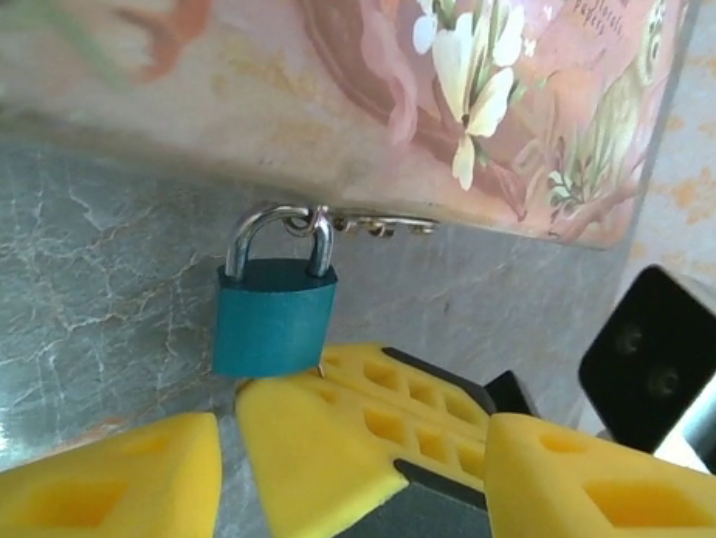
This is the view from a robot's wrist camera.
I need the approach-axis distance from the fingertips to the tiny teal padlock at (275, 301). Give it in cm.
3.2 cm.
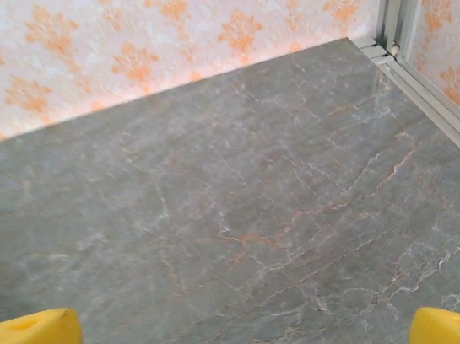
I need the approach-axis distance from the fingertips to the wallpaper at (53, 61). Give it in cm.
36.3 cm.
